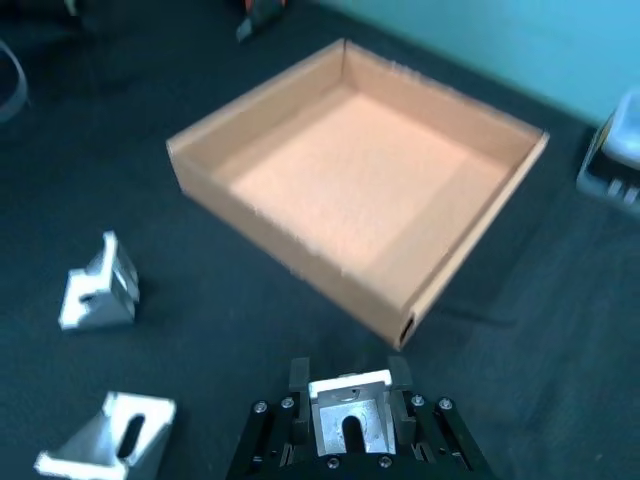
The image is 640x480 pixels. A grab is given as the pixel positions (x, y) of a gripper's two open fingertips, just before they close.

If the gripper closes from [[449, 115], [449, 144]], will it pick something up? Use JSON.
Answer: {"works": false, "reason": "slips"}

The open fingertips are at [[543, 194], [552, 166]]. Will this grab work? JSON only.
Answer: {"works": false, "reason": "slips"}

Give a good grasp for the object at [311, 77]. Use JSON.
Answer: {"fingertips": [[451, 240], [479, 264]]}

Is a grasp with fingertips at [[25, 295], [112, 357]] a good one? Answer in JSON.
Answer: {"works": false, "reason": "slips"}

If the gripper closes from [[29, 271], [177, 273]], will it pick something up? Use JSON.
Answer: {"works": true}

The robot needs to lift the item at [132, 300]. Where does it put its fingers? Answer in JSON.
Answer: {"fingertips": [[66, 265], [139, 333]]}

